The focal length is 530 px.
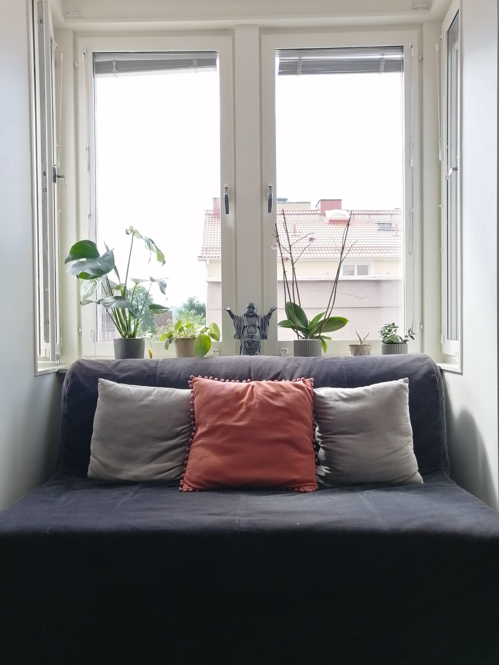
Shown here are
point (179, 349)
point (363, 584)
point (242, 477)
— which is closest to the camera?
point (363, 584)

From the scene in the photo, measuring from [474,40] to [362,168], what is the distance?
29.4 inches

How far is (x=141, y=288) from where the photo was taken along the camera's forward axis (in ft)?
8.34

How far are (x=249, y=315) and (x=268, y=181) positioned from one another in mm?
681

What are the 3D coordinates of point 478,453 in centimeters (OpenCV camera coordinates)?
(83, 44, 194)

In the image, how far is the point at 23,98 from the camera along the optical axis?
2.08m

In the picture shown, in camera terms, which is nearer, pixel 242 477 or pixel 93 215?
pixel 242 477

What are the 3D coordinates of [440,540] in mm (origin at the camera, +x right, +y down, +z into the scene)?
(525, 573, 1473)

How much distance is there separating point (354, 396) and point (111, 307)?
104 centimetres

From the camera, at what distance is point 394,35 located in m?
2.53

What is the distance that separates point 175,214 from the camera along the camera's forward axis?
2.59 m

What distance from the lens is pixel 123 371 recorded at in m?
2.17

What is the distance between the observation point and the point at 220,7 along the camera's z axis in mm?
2479

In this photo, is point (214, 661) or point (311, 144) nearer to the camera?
point (214, 661)

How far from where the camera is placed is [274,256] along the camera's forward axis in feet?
8.36

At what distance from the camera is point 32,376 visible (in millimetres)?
2105

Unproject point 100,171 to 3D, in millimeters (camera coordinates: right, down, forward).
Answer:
(-727, -787, 2604)

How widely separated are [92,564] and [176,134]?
1.95m

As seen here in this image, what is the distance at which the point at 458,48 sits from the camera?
2.23 metres

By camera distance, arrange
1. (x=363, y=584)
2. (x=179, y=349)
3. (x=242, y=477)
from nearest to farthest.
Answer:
(x=363, y=584) → (x=242, y=477) → (x=179, y=349)

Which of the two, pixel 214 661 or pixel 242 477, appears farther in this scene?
pixel 242 477

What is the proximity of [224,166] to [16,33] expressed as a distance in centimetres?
99

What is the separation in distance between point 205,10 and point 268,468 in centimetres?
208
